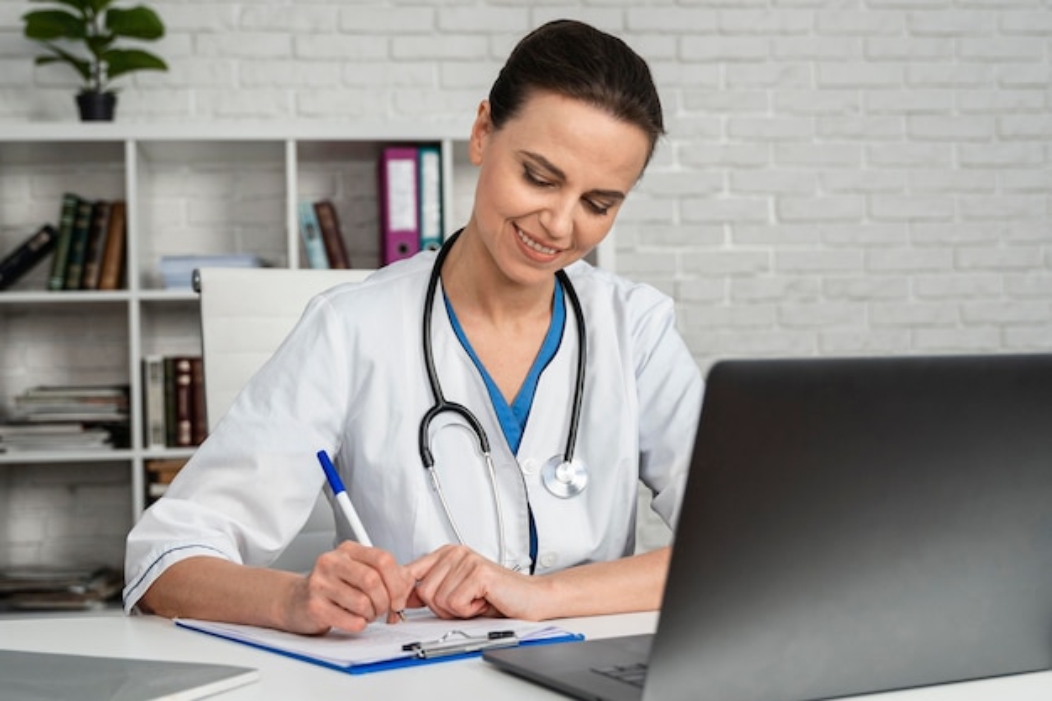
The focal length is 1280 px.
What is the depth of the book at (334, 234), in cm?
334.0
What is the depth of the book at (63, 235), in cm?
327.7
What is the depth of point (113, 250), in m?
3.295
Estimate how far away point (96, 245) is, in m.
3.309
